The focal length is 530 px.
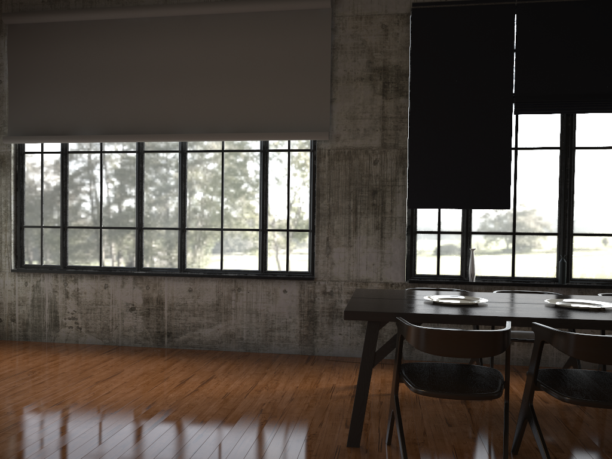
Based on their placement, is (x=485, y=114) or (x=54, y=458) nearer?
(x=54, y=458)

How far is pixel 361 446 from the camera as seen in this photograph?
3.90 meters

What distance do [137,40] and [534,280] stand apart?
19.4ft

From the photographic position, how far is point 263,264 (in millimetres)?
6935

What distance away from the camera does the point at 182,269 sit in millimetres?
7104

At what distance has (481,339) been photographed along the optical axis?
321 centimetres

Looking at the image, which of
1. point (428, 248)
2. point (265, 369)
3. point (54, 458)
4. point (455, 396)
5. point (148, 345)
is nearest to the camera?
point (455, 396)

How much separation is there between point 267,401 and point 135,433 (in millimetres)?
1267

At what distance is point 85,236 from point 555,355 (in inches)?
248

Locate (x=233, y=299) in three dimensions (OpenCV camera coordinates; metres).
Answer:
(-0.94, 0.69, 6.93)

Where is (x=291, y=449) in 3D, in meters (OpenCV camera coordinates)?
(-0.10, 1.47, 3.83)

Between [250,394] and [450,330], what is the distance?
2.54 meters

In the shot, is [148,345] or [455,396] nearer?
[455,396]

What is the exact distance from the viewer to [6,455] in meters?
3.65

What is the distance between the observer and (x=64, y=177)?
7.34m

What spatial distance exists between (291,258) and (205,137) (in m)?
1.91

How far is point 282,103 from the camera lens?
6737 mm

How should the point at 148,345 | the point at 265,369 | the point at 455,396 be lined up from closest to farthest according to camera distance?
the point at 455,396 → the point at 265,369 → the point at 148,345

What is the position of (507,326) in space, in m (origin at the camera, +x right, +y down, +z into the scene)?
(1.30, 0.51, 3.40)

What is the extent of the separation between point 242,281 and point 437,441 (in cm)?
356

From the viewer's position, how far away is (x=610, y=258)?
20.8 feet

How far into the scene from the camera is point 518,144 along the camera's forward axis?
6453 millimetres

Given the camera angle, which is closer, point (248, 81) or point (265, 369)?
point (265, 369)
